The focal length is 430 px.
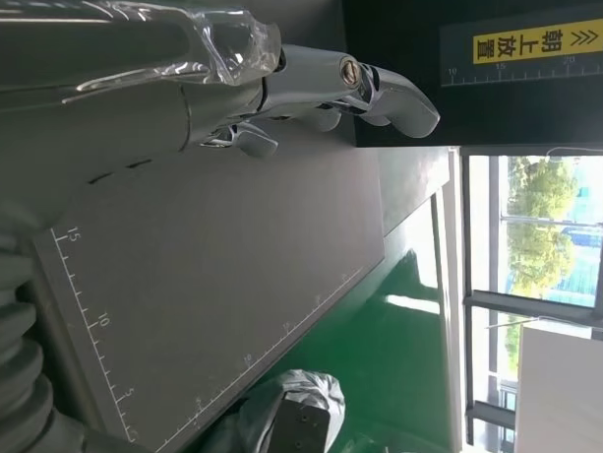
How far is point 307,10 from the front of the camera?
301 millimetres

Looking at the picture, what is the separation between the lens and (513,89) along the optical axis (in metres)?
0.280

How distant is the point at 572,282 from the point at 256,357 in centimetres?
147.1

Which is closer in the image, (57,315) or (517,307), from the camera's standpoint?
(57,315)

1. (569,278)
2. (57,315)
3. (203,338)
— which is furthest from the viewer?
(569,278)

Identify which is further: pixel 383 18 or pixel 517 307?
pixel 517 307

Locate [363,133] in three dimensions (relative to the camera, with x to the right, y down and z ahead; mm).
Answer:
(54, -81, 367)

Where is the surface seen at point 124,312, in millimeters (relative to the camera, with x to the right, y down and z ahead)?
(-84, 41, 207)

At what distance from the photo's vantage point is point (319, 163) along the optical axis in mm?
337

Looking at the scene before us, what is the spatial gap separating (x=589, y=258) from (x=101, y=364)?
156.3 centimetres

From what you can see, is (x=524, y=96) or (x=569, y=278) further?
(x=569, y=278)

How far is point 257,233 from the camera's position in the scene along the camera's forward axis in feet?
0.941

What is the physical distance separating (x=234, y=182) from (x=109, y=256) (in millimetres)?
92

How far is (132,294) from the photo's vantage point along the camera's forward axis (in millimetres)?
211

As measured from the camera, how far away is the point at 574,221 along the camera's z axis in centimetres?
135.2

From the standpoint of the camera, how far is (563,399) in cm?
141.2

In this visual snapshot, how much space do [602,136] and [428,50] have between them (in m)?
0.131

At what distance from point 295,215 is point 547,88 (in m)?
0.192

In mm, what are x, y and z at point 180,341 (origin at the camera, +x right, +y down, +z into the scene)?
(-66, 63, 237)

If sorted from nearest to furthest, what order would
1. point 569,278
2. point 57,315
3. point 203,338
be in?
point 57,315 < point 203,338 < point 569,278

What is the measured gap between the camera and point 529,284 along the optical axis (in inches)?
58.34

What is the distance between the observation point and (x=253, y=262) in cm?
28.5

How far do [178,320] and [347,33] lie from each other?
0.827ft
